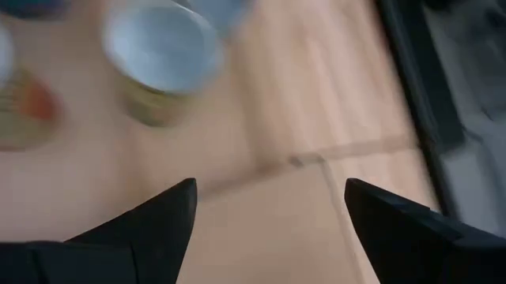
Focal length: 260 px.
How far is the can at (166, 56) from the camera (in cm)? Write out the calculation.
Actual size ≈ 6.8 cm
Opposite edges: (120, 74), (217, 38)
Size in pixels = √((217 - 120)² + (74 - 38)²) = 103 px
Distance = focal length × actual size / size in pixels = 260 × 6.8 / 103 = 17.2 cm
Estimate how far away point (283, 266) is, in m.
0.224
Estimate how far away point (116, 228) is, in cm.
6.4
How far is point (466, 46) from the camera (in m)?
2.141
